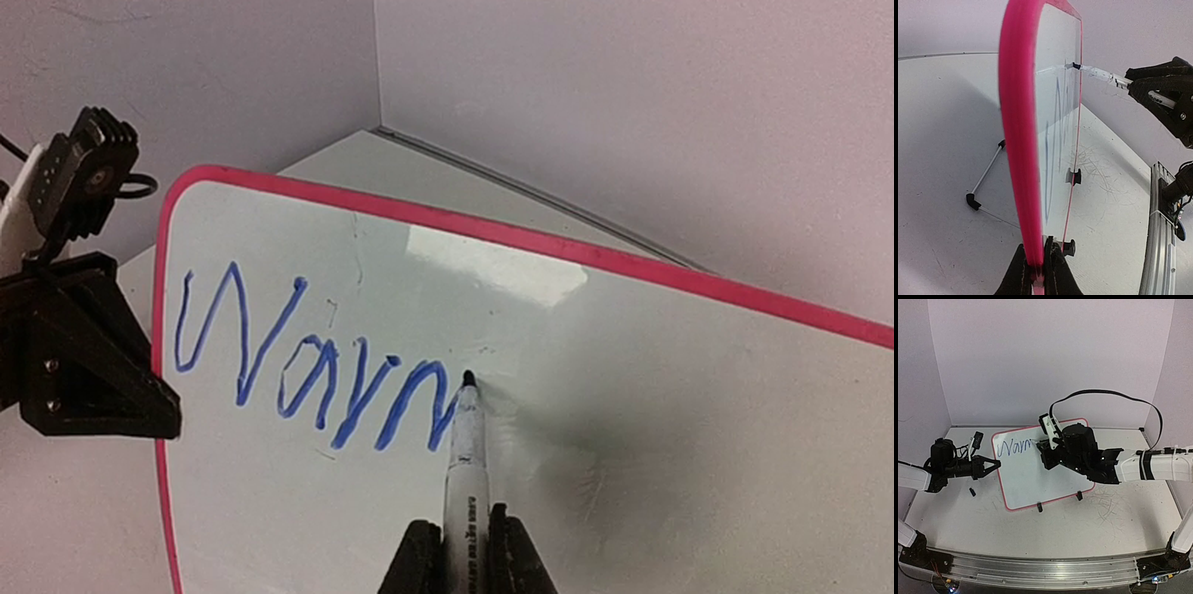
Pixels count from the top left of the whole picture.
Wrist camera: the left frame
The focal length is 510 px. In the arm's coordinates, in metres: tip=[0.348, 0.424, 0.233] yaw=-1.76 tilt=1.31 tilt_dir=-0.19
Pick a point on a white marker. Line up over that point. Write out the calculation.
White marker: pixel (469, 463)
Where the gripper would land: (472, 538)
Gap right in the image ≈ 0.000 m
Gap up in the image ≈ 0.018 m
Image right, in the arm's axes = (cos(yaw), sin(yaw)) = (cos(-1.76), sin(-1.76)) = (-0.188, -0.982)
Image up, in the arm's axes = (-sin(yaw), cos(yaw)) = (0.982, -0.188)
Move = gap right × image right + gap up × image up = 0.000 × (-0.188, -0.982) + 0.018 × (0.982, -0.188) = (0.018, -0.003) m
Goal = tip + move = (0.348, 0.424) + (0.018, -0.003) = (0.366, 0.421) m
Distance to move = √(0.018² + (-0.003)²) = 0.018 m
Lined up to begin with (within 0.02 m)? 0.018 < 0.02, so yes
